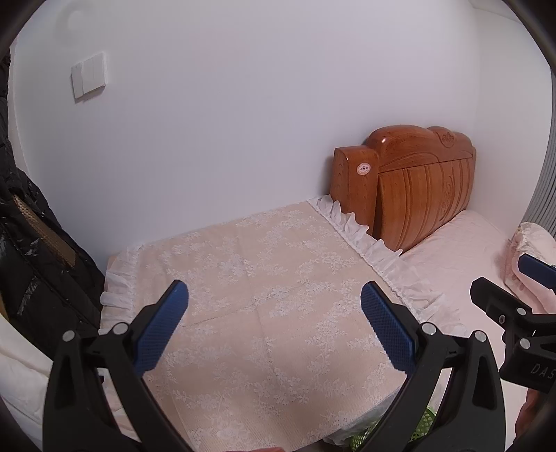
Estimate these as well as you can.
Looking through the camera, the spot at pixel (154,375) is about 0.27 m away.
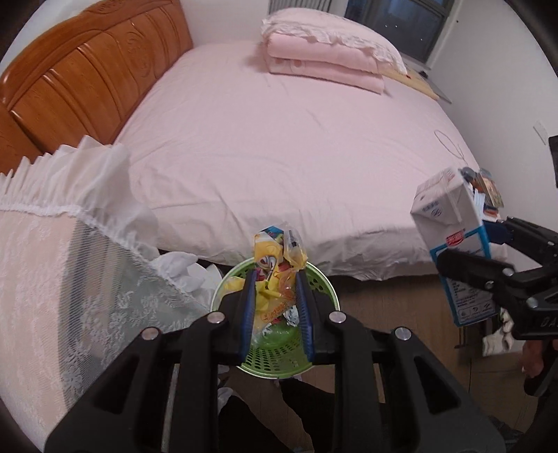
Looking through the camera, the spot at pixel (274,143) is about 0.64 m away.
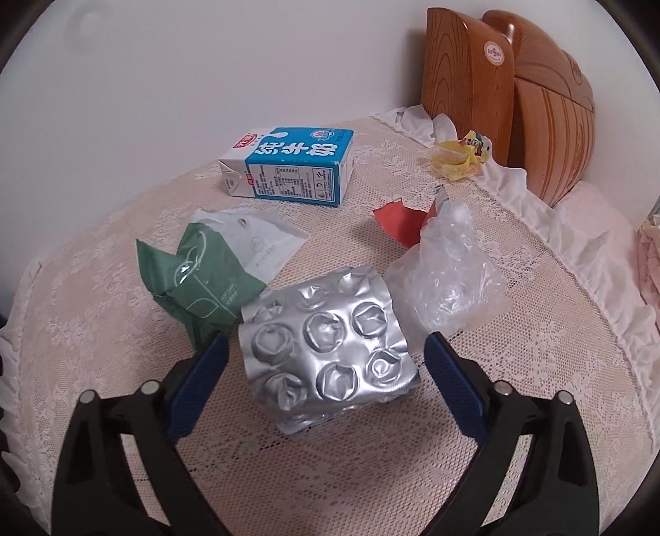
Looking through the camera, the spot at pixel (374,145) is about 0.26 m away.
